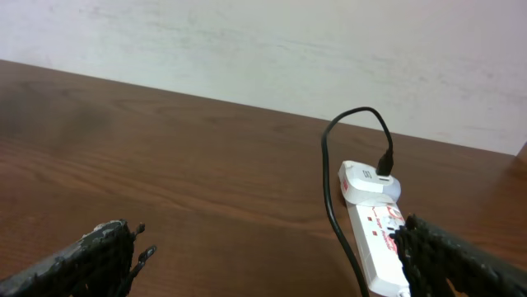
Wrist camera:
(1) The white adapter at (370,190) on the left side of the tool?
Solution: no
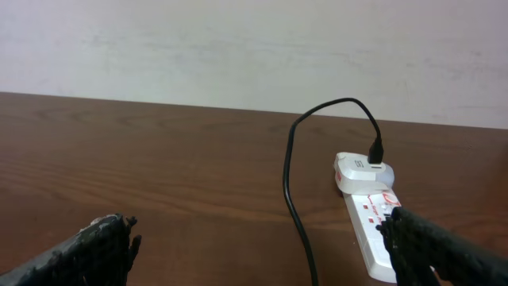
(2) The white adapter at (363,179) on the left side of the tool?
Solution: no
